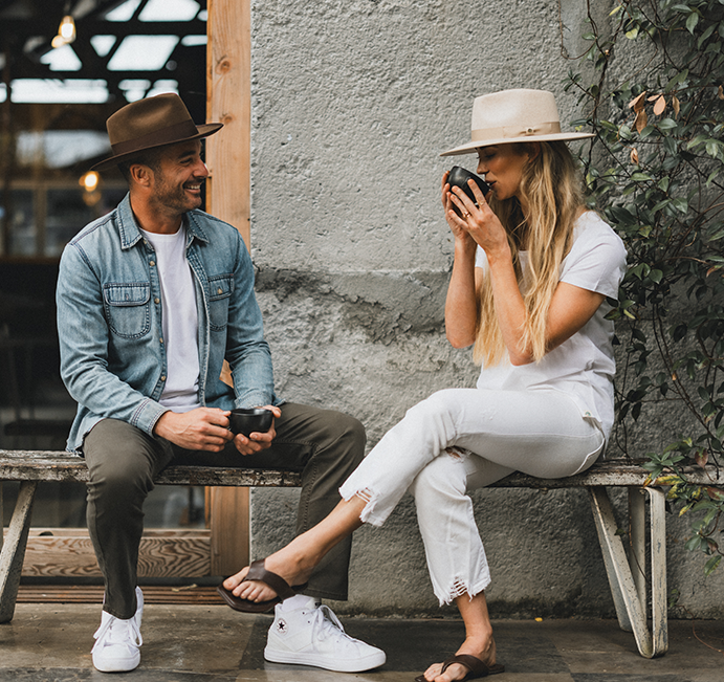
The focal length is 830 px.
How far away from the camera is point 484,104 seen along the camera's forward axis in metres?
2.76

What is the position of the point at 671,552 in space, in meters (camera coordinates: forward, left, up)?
(3.20, -1.19, -0.82)

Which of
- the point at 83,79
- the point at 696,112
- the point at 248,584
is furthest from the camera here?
the point at 83,79

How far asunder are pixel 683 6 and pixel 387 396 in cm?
170

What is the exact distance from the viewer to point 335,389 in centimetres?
321

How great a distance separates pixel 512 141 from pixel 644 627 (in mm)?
1627

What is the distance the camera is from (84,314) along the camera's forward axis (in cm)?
263

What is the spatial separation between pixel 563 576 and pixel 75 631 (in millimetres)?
1796

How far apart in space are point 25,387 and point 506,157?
450cm

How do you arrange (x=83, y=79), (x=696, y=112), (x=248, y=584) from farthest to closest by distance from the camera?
(x=83, y=79), (x=696, y=112), (x=248, y=584)

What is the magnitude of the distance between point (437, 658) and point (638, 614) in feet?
2.19

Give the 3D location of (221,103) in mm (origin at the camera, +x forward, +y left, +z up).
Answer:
(3236, 546, 925)

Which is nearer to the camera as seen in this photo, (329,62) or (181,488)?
(329,62)

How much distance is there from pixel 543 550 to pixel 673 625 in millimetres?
534

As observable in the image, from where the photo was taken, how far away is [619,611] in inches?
119

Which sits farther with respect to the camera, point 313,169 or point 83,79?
point 83,79

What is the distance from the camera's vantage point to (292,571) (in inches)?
96.4

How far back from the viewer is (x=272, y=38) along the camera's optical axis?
3154mm

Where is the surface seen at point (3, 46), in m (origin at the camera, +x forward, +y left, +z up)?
(4.39, 1.89, 1.55)

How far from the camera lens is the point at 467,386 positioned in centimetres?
320

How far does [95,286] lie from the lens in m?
2.67

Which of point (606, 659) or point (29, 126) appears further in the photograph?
point (29, 126)

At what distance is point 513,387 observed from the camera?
108 inches
